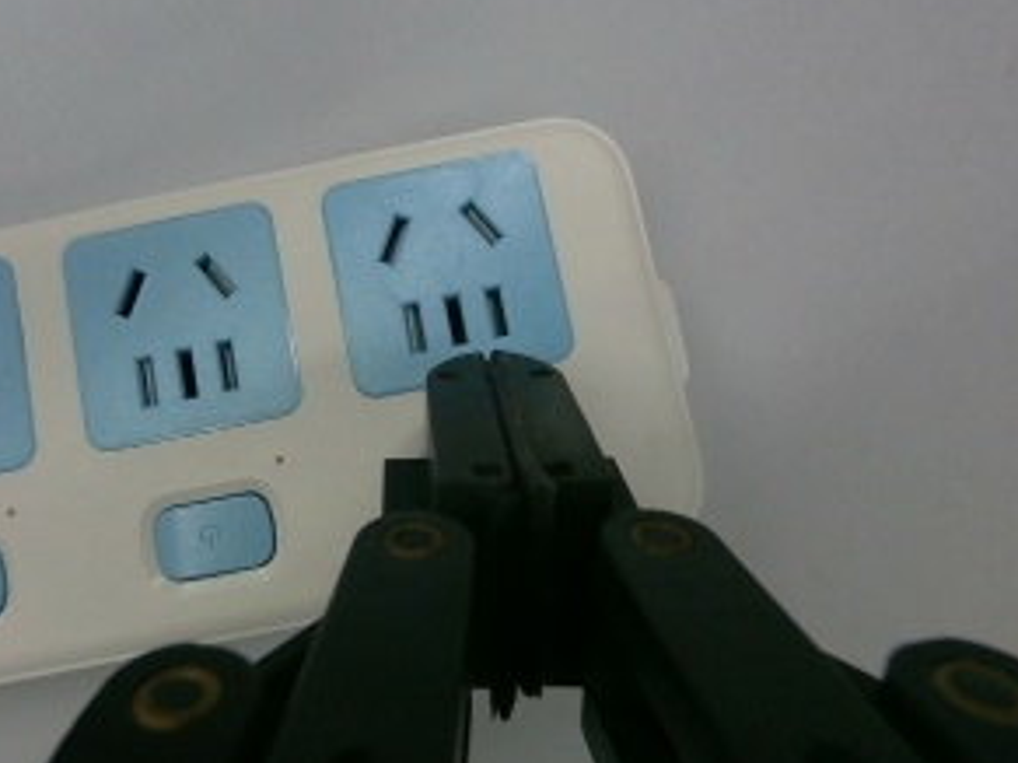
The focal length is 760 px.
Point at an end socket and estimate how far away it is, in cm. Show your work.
Position in the image: (446, 274)
Edge pixels: (339, 294), (555, 251)
Size in the image = √((555 − 339)² + (294 − 251)²) = 220 px
Real size ≈ 3.4 cm
Distance from the camera = focal length × real size ÷ size in the image = 760 × 3.4 ÷ 220 = 11.7 cm
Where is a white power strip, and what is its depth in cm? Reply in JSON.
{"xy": [211, 432], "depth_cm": 11.5}
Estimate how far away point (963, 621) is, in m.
0.136
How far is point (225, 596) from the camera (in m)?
0.112
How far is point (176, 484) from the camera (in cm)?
11.4
